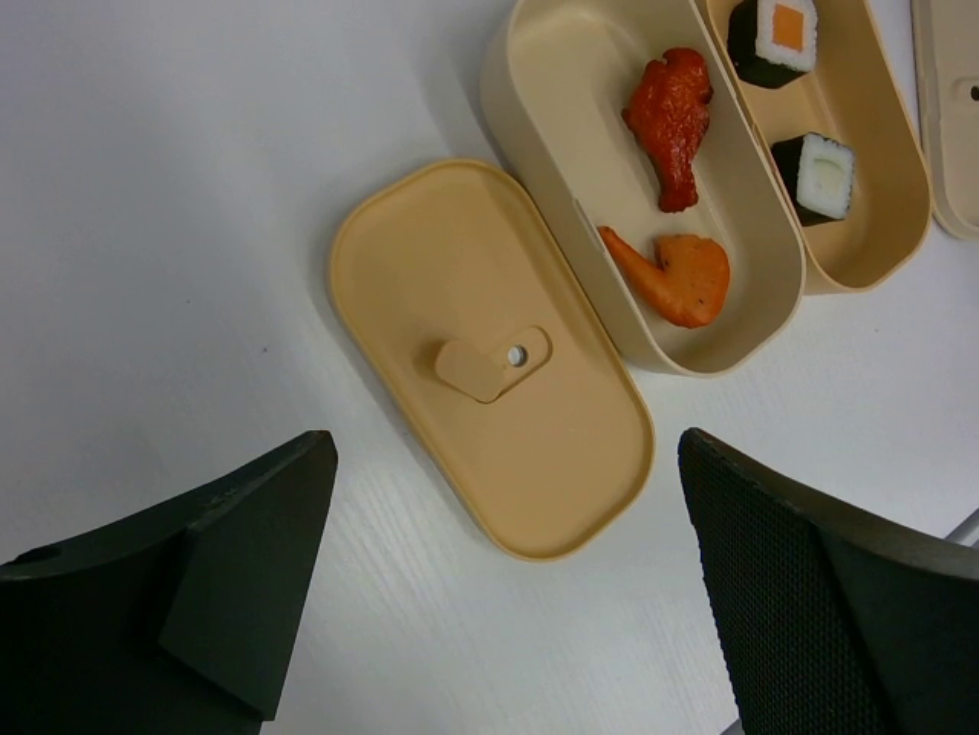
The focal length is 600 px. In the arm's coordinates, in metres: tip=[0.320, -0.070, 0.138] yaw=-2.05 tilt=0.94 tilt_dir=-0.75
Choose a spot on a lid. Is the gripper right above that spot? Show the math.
Lid: pixel (456, 291)
Going straight down, the gripper lands at: (411, 419)
Offset right in the image ≈ 0.021 m
Offset up in the image ≈ 0.056 m
Image right, in the arm's axes = (cos(yaw), sin(yaw)) = (cos(-2.05), sin(-2.05)) = (-0.461, -0.887)
Image up, in the arm's axes = (-sin(yaw), cos(yaw)) = (0.887, -0.461)
Move = offset right × image right + offset up × image up = 0.021 × (-0.461, -0.887) + 0.056 × (0.887, -0.461) = (0.040, -0.044) m
Target = tip + move = (0.320, -0.070) + (0.040, -0.044) = (0.360, -0.114) m
Length of the move = √(0.040² + (-0.044)²) = 0.059 m
Lined up (within 0.02 m)? 0.059 ≥ 0.02, so no
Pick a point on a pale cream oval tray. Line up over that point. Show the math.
Pale cream oval tray: pixel (566, 62)
Going straight down, the gripper lands at: (411, 419)
Offset right in the image ≈ 0.075 m
Offset up in the image ≈ 0.168 m
Image right, in the arm's axes = (cos(yaw), sin(yaw)) = (cos(-2.05), sin(-2.05)) = (-0.461, -0.887)
Image up, in the arm's axes = (-sin(yaw), cos(yaw)) = (0.887, -0.461)
Move = offset right × image right + offset up × image up = 0.075 × (-0.461, -0.887) + 0.168 × (0.887, -0.461) = (0.114, -0.144) m
Target = tip + move = (0.320, -0.070) + (0.114, -0.144) = (0.434, -0.214) m
Length of the move = √(0.114² + (-0.144)²) = 0.184 m
Lined up before moving (within 0.02 m)? 0.184 ≥ 0.02, so no
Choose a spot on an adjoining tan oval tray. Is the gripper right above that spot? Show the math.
Adjoining tan oval tray: pixel (851, 103)
Going straight down, the gripper lands at: (411, 419)
Offset right in the image ≈ 0.248 m
Offset up in the image ≈ 0.173 m
Image right, in the arm's axes = (cos(yaw), sin(yaw)) = (cos(-2.05), sin(-2.05)) = (-0.461, -0.887)
Image up, in the arm's axes = (-sin(yaw), cos(yaw)) = (0.887, -0.461)
Move = offset right × image right + offset up × image up = 0.248 × (-0.461, -0.887) + 0.173 × (0.887, -0.461) = (0.039, -0.300) m
Target = tip + move = (0.320, -0.070) + (0.039, -0.300) = (0.359, -0.370) m
Length of the move = √(0.039² + (-0.300)²) = 0.303 m
Lined up (within 0.02 m)? 0.303 ≥ 0.02, so no
